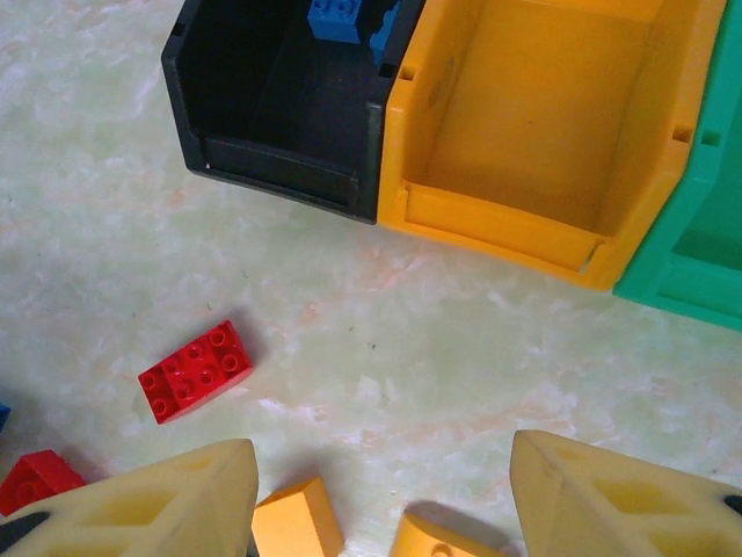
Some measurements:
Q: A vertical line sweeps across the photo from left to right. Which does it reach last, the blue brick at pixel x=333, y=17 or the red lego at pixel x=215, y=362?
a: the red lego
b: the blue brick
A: b: the blue brick
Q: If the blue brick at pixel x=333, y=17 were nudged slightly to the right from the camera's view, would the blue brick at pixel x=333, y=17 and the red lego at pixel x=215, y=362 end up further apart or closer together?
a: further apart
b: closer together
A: a: further apart
